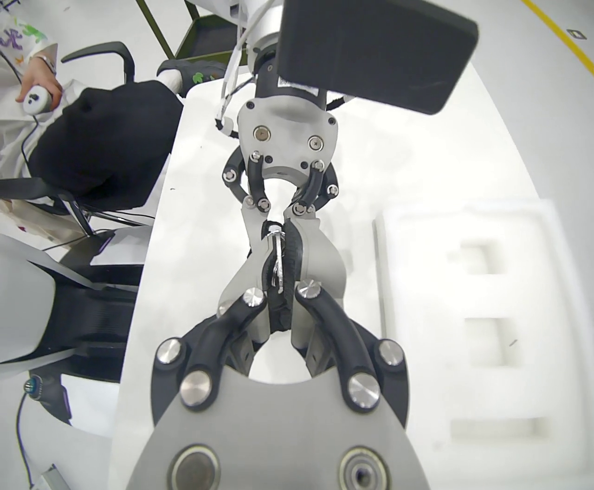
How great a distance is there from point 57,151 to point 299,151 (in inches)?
20.85

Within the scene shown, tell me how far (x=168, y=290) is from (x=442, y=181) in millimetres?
451

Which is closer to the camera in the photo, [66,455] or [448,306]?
[448,306]

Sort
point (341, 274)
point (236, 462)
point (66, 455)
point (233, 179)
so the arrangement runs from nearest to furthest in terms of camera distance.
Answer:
point (236, 462)
point (341, 274)
point (233, 179)
point (66, 455)

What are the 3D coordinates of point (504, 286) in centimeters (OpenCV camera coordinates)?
(24.5, 5.4, 23.0)

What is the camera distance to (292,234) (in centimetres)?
11.7

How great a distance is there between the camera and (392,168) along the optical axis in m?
0.338

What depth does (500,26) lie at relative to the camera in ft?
4.163

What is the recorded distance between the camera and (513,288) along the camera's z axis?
22.8 cm

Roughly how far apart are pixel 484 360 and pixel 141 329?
0.446m

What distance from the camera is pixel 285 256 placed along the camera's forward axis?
12.2 cm

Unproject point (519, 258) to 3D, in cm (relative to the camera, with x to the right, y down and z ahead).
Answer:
(27.1, 2.3, 23.5)

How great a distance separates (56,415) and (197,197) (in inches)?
29.21

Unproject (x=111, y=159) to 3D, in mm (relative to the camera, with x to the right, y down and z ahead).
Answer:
(-381, -173, 472)

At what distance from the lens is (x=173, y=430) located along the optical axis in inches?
1.98

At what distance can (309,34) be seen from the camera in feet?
0.219

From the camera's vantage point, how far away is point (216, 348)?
0.068 metres

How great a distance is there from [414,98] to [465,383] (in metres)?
0.275

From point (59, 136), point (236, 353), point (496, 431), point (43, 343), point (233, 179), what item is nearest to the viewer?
point (236, 353)

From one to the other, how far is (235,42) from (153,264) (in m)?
0.973

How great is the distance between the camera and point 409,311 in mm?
240

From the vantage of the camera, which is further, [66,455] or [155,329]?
[66,455]

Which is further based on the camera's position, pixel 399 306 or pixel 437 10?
pixel 399 306
